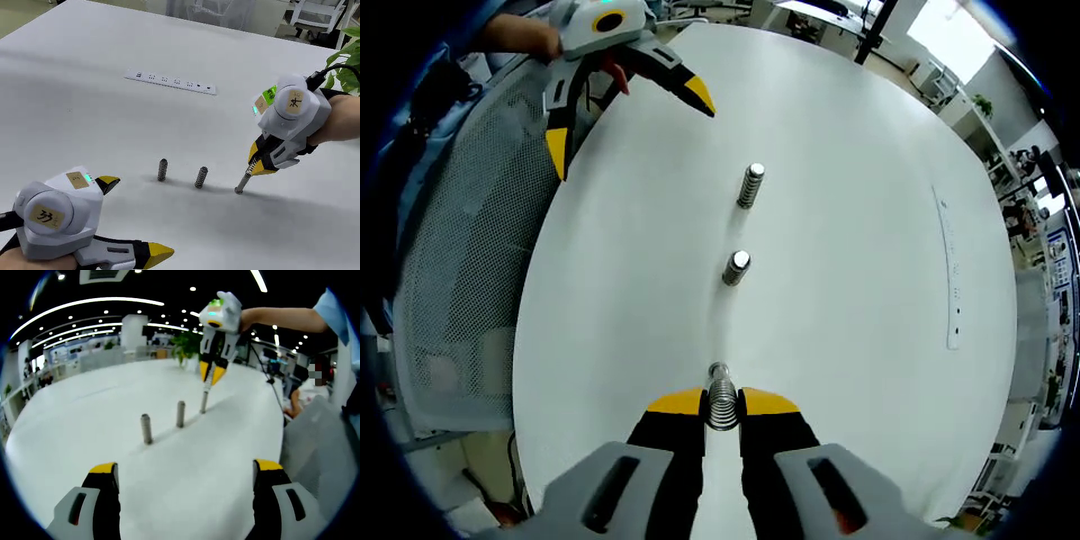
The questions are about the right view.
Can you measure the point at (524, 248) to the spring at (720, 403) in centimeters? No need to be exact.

28

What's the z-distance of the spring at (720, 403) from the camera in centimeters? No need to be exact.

10

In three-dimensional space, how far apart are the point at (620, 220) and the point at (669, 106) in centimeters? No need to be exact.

18

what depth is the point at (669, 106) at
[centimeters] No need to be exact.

26

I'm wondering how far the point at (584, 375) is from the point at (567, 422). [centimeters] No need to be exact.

6

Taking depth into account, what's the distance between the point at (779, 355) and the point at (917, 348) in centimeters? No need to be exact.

20

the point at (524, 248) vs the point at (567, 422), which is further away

point at (524, 248)

